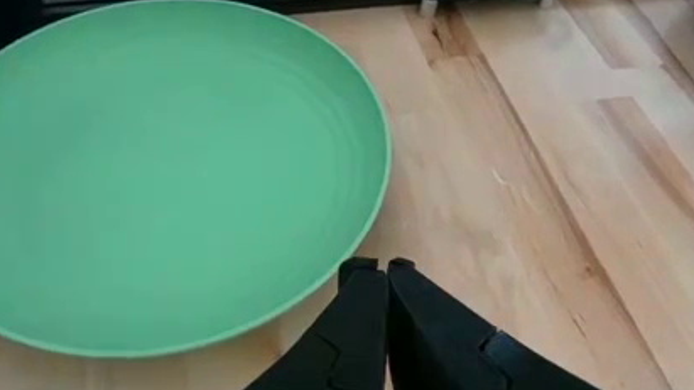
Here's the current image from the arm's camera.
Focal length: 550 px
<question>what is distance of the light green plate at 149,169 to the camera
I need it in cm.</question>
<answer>33.1 cm</answer>
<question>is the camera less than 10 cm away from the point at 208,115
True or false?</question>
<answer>false</answer>
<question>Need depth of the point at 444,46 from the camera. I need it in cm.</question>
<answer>43.1 cm</answer>
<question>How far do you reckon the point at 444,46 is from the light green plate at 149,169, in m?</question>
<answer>0.243 m</answer>
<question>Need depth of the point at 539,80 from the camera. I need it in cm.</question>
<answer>41.4 cm</answer>
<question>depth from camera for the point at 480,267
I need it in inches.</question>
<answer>12.4 in</answer>
